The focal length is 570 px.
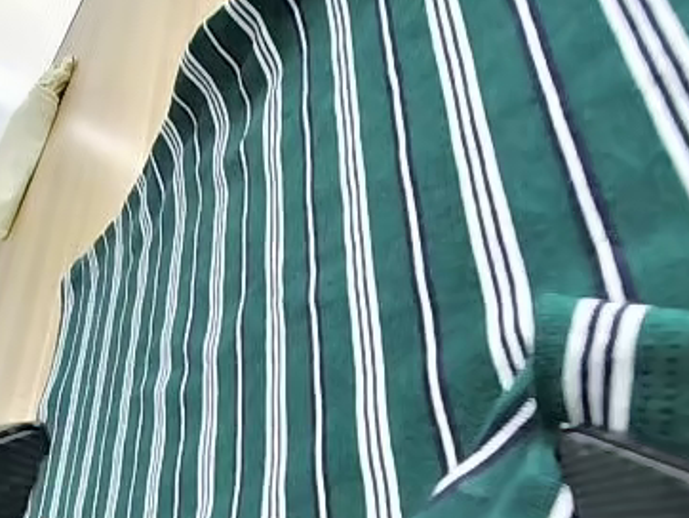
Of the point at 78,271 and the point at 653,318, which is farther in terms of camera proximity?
the point at 78,271

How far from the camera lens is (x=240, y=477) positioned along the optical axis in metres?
0.172

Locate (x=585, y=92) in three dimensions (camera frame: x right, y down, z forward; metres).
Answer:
(0.049, -0.033, 0.133)

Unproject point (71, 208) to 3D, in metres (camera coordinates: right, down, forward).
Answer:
(-0.228, -0.042, 0.480)

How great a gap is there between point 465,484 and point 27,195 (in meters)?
0.684

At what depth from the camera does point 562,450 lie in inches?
3.14

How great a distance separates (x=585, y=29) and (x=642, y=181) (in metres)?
0.042

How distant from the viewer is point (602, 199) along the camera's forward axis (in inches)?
4.70

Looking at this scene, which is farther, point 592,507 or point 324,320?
point 324,320

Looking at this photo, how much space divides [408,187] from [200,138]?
0.585ft

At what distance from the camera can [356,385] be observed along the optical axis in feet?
0.482

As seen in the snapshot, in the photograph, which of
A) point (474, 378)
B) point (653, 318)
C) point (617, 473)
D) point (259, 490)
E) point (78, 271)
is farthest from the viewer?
point (78, 271)

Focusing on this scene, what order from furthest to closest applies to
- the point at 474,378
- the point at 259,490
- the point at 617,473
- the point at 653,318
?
the point at 259,490, the point at 474,378, the point at 653,318, the point at 617,473

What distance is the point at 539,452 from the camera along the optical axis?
0.270ft

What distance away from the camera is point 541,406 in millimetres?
85

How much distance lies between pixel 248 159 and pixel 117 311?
0.431 feet

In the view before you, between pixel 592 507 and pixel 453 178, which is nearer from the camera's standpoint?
pixel 592 507

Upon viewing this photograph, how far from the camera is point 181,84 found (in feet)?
1.048

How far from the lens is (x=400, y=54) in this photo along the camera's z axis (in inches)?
7.37

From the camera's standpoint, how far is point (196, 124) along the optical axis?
31.3 centimetres

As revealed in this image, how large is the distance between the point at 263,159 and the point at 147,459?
13.5 centimetres

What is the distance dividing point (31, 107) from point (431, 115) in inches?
25.54

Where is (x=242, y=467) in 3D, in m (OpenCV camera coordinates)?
(-0.032, 0.066, 0.173)
